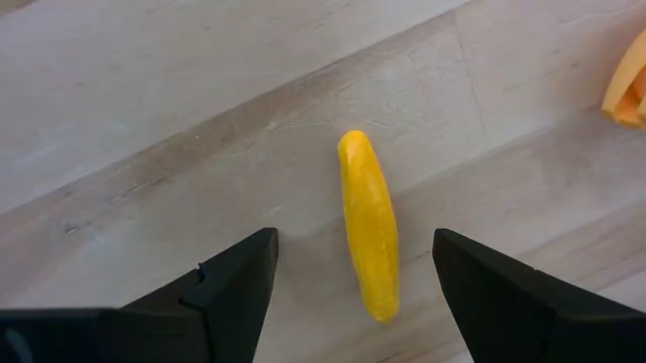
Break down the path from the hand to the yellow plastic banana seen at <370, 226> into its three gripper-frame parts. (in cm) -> 0.4 cm right; 0.8 cm up; 0.4 cm back
